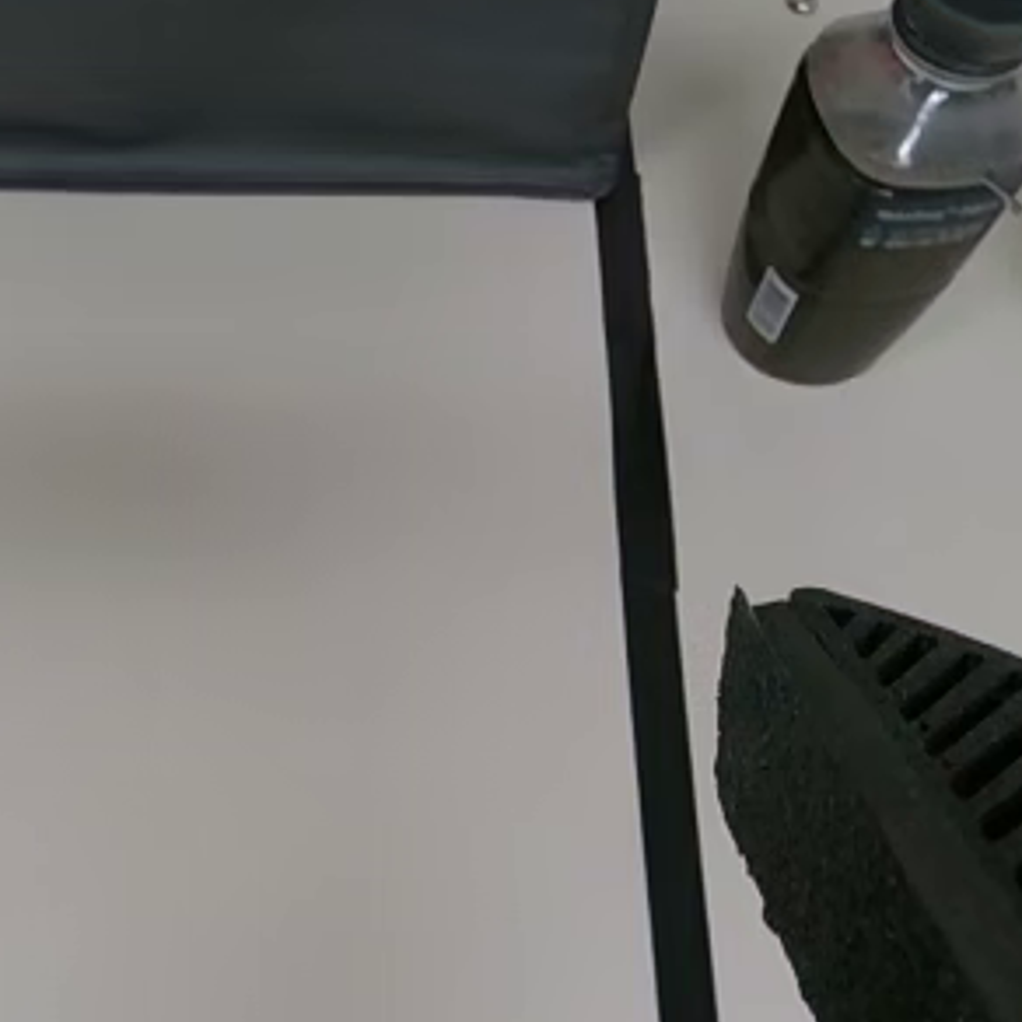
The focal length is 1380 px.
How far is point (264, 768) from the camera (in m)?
0.447
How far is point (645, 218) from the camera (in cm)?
54.2
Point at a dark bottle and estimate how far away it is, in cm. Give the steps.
Location: (911, 127)
Endpoints: (782, 110), (1009, 201)
Size in the image = sqrt((1009 - 782)^2 + (201 - 110)^2) = 245 px
Actual size: about 7.2 cm
Depth = focal length * actual size / size in the image = 1380 * 7.2 / 245 = 40.6 cm
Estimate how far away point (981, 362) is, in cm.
51.5
